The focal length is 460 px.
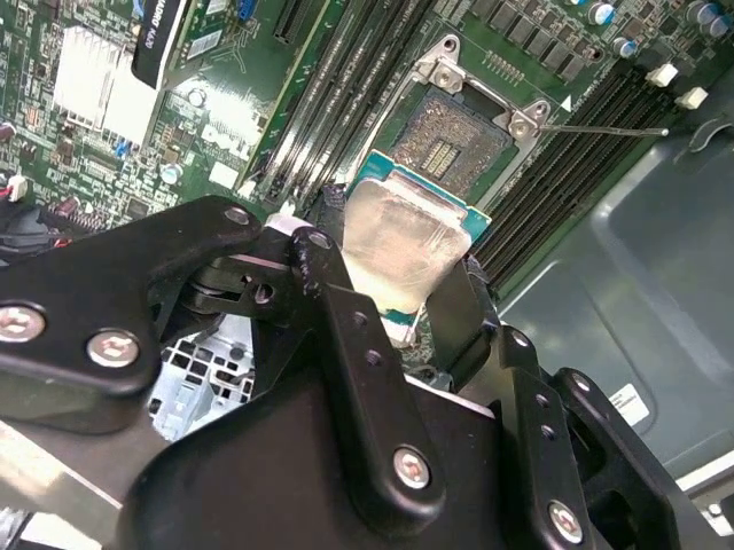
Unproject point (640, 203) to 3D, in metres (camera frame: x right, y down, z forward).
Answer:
(0.142, -0.036, 0.233)

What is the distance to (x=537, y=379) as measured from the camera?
0.10 meters

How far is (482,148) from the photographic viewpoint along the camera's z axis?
0.23m

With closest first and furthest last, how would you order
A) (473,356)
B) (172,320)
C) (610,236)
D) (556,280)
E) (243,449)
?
(243,449)
(172,320)
(473,356)
(610,236)
(556,280)

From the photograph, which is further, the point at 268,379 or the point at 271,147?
the point at 271,147

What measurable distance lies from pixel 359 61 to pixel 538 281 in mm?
161

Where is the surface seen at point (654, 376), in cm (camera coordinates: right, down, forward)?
(11.7, 4.2, 18.2)

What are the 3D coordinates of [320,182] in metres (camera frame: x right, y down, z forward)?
(-0.024, -0.049, 0.246)

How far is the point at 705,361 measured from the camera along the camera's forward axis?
6.56 inches

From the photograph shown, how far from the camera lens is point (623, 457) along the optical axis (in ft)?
0.31

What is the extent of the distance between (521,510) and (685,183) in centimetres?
20.9

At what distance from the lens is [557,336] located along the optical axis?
0.786ft

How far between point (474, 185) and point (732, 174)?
0.11 meters

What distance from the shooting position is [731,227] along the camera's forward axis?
183mm

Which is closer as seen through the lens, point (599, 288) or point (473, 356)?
point (473, 356)

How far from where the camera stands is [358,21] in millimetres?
202

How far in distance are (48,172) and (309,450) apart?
0.26 meters

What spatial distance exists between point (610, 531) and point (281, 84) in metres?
0.21

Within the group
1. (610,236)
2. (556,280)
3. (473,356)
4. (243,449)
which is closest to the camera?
(243,449)

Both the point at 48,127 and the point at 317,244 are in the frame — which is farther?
the point at 48,127

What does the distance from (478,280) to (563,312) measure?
4.90 inches

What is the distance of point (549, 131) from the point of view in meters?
0.23

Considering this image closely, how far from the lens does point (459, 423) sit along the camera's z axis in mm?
85
